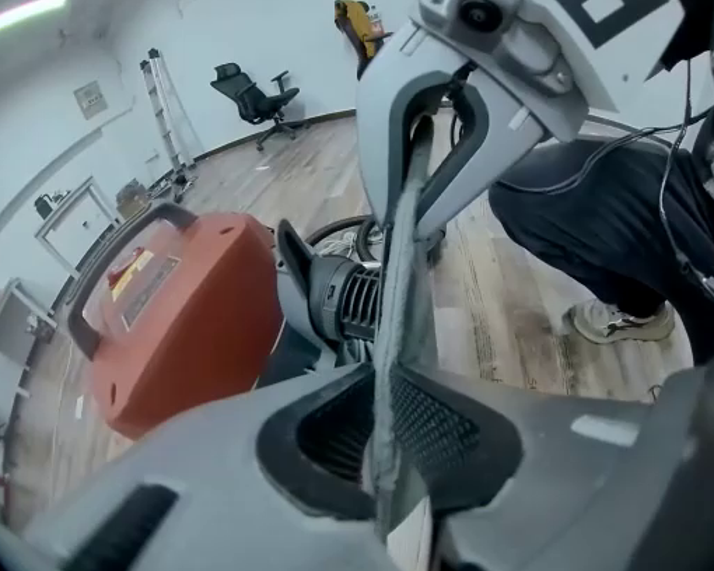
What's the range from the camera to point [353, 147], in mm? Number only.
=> 1383
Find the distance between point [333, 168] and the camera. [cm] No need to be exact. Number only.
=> 122
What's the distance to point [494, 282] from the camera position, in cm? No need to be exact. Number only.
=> 54
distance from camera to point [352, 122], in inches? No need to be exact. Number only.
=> 74
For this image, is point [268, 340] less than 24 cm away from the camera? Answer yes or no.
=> Yes.
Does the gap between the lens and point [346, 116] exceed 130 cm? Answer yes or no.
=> Yes.
